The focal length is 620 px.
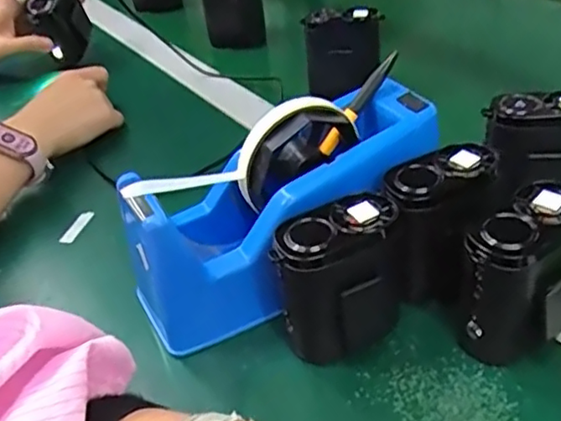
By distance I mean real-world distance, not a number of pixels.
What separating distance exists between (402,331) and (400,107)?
139 mm

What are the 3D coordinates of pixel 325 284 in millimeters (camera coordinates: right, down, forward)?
(23, 37, 311)

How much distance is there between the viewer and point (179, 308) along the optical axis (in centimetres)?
35.8

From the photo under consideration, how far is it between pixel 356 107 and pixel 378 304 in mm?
134

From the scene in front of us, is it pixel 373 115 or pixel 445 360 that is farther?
pixel 373 115

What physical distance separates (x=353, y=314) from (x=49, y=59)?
1.749ft

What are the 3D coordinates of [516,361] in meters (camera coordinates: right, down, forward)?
(0.127, 0.081, 0.333)

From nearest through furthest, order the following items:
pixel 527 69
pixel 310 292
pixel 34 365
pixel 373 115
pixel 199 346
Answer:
pixel 34 365 < pixel 310 292 < pixel 199 346 < pixel 373 115 < pixel 527 69

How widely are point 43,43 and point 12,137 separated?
241 millimetres

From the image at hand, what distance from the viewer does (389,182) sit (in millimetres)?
343

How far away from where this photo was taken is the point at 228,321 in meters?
0.367

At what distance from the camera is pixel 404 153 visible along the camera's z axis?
372 mm

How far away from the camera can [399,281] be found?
34.4 centimetres

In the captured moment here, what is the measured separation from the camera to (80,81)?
1.835 ft

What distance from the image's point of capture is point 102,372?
0.289 m

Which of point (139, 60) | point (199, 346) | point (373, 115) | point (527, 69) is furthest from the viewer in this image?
point (527, 69)

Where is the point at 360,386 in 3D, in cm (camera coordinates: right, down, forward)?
(4.3, 9.5, 33.5)

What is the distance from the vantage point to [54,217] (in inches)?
18.61

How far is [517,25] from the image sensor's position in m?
0.792

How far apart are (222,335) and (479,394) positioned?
14.7 cm

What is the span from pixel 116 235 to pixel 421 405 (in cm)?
26.8

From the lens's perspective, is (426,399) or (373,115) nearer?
(426,399)

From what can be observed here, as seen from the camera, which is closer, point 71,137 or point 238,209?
point 238,209
